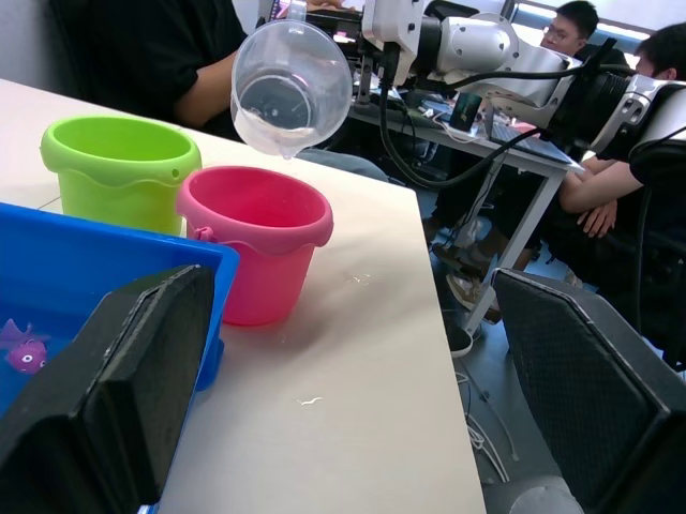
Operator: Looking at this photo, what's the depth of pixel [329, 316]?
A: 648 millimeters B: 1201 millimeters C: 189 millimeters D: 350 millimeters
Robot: D
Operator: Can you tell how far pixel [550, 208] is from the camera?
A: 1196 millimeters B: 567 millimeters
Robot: A
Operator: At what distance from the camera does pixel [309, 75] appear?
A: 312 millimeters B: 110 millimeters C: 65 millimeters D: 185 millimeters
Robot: A
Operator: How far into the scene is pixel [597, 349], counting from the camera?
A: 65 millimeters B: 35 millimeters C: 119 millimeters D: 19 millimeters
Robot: A
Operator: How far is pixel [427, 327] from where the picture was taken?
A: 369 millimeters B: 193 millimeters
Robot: A
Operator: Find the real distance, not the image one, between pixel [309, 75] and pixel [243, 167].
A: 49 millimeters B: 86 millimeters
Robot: B
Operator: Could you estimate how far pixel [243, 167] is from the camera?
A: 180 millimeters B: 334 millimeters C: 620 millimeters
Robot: B
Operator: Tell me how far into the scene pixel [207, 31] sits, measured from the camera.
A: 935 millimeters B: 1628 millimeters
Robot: A
